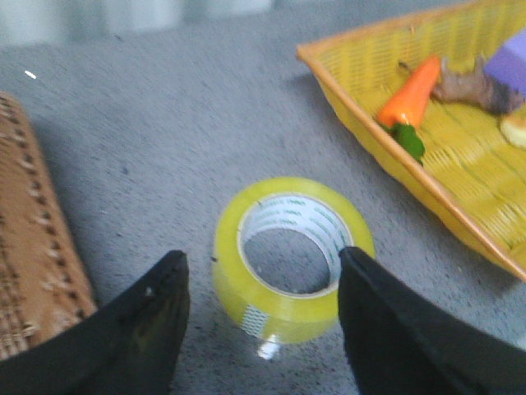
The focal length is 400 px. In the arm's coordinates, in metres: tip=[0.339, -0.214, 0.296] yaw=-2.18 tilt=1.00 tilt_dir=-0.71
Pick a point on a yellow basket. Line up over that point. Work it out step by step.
Yellow basket: at (470, 181)
Going straight down, the gripper lands: below the image
Error right in the image: about 0.233 m
Error up in the image: about 0.193 m
Image right, in the arm's axes = (cos(yaw), sin(yaw)) = (cos(-2.18), sin(-2.18)) = (-0.572, -0.820)
Image up, in the arm's axes = (-sin(yaw), cos(yaw)) = (0.820, -0.572)
Move = error right * image right + error up * image up = 0.233 * (-0.572, -0.820) + 0.193 * (0.820, -0.572) = (0.025, -0.301) m
New position = tip + move = (0.339, -0.214) + (0.025, -0.301) = (0.364, -0.515) m
Distance to move = sqrt(0.025^2 + (-0.301)^2) = 0.302 m
Lined up before moving (within 0.02 m)? 0.302 >= 0.02, so no
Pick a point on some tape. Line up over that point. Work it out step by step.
Tape: at (300, 205)
Going straight down, the gripper lands: below the image
Error right in the image: about 0.055 m
Error up in the image: about 0.129 m
Image right, in the arm's axes = (cos(yaw), sin(yaw)) = (cos(-2.18), sin(-2.18)) = (-0.572, -0.820)
Image up, in the arm's axes = (-sin(yaw), cos(yaw)) = (0.820, -0.572)
Move = error right * image right + error up * image up = 0.055 * (-0.572, -0.820) + 0.129 * (0.820, -0.572) = (0.074, -0.119) m
New position = tip + move = (0.339, -0.214) + (0.074, -0.119) = (0.413, -0.333) m
Distance to move = sqrt(0.074^2 + (-0.119)^2) = 0.140 m
Lined up before moving (within 0.02 m)? 0.140 >= 0.02, so no
